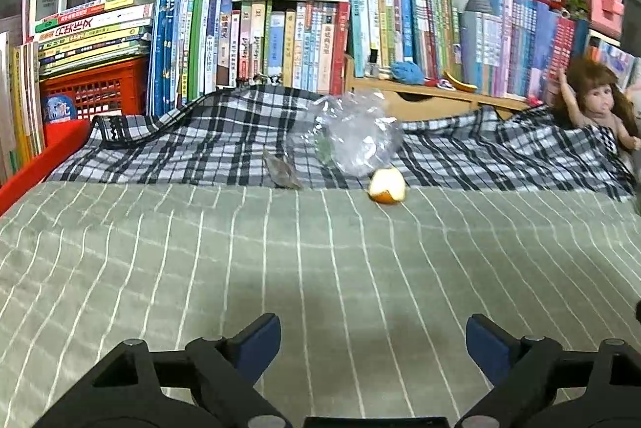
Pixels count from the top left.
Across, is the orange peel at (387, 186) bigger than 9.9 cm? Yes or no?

No.

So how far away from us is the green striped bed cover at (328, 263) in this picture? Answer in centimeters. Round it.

31 cm.

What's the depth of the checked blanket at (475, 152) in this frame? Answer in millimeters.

594 mm.

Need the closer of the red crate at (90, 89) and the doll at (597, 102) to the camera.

The red crate.

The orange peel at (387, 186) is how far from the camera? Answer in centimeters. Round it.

42 cm.

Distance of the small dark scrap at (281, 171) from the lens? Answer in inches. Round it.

17 in.

